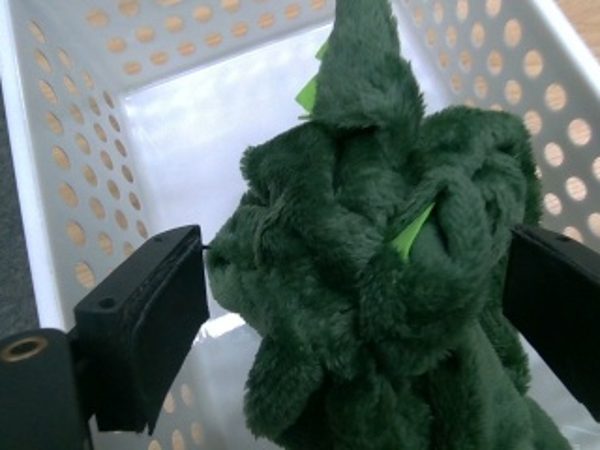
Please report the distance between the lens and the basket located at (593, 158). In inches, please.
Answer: 4.9
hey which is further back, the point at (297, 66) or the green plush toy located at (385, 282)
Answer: point at (297, 66)
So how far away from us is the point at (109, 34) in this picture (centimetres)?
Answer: 18.4
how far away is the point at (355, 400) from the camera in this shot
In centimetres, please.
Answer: 9.1
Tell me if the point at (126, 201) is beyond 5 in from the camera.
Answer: Yes.
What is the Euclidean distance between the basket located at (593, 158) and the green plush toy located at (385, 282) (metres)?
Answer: 0.089
